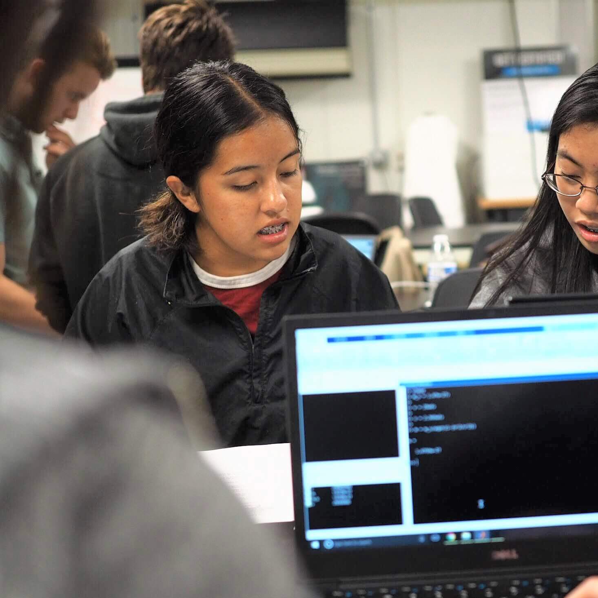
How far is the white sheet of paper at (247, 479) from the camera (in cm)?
122.0
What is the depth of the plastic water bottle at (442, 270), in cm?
331.6
